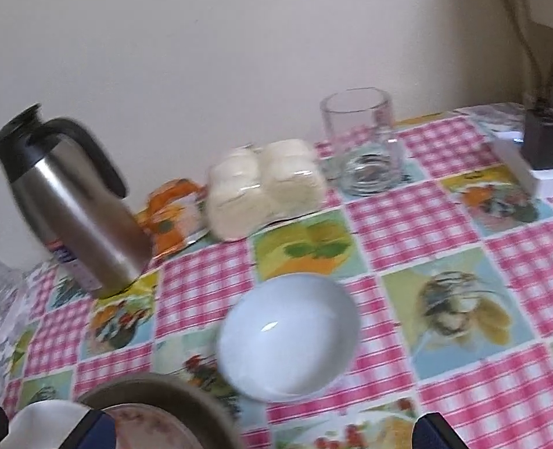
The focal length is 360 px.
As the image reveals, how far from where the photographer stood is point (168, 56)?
49.3cm

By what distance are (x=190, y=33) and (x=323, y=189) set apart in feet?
1.039

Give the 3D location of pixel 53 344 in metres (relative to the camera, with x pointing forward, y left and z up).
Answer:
(0.418, 0.322, -0.155)

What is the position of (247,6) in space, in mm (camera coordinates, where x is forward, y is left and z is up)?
(467, 38, 336)

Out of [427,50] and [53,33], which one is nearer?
[53,33]

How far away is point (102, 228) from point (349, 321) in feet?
1.078

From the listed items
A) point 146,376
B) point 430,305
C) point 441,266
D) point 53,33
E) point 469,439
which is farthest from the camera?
point 53,33

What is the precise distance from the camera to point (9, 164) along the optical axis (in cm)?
34.6

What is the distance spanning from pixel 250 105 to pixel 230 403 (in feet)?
1.463

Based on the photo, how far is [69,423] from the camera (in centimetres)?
16.5

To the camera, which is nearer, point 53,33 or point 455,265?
point 455,265

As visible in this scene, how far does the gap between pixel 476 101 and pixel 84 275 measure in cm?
72.2

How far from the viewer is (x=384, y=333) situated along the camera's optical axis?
0.289 metres

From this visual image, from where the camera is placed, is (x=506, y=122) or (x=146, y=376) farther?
(x=506, y=122)

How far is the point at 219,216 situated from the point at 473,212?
0.962 feet

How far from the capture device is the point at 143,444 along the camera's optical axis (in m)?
0.232

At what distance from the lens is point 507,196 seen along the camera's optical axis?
367 millimetres

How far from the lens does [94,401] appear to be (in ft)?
0.822

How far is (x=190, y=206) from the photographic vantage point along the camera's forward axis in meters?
0.482

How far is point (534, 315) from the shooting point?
250 millimetres

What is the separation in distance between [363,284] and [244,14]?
0.424m

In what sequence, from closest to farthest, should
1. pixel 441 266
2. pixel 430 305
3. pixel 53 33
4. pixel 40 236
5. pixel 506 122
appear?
pixel 430 305, pixel 441 266, pixel 40 236, pixel 53 33, pixel 506 122

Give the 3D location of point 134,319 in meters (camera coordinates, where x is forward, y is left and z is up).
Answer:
(0.404, 0.176, -0.112)
